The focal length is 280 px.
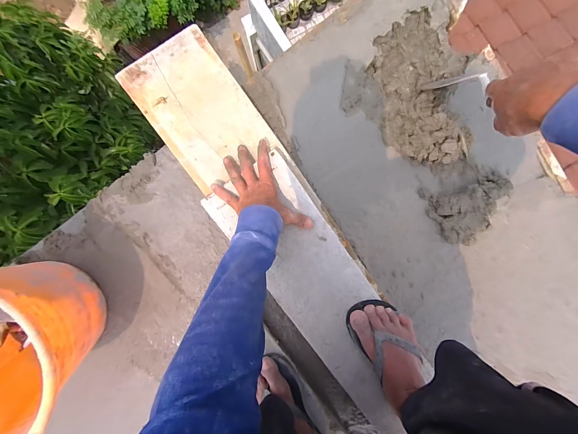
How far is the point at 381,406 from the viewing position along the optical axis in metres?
0.572

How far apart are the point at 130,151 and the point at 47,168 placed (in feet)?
2.106

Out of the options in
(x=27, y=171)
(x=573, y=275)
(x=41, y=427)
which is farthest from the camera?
(x=27, y=171)

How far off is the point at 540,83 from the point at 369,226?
33.6cm

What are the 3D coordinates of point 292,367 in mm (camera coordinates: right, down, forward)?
(7, 308, 569)

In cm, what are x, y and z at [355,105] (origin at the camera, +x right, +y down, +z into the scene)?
(13.0, -21.9, 54.5)

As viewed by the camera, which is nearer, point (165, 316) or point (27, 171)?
point (165, 316)

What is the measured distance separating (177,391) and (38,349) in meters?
0.268

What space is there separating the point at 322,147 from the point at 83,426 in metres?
0.788

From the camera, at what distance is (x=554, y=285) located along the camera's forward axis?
577 millimetres

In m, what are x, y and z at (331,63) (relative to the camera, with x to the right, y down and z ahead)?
(0.080, -0.290, 0.527)

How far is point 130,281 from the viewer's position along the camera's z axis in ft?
1.886

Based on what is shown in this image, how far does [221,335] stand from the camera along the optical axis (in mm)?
280

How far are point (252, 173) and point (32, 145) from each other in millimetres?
2264

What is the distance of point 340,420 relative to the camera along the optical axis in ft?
1.998

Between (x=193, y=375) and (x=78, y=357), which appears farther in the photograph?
(x=78, y=357)

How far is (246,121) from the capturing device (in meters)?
0.520

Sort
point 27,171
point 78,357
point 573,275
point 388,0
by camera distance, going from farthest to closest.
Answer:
point 27,171 > point 573,275 > point 388,0 > point 78,357

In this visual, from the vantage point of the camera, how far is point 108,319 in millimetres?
580

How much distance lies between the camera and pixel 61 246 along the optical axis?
540mm

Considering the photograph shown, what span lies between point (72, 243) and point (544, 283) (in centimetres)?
96.4

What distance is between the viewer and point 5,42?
6.148ft

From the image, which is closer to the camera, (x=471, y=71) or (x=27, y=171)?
(x=471, y=71)
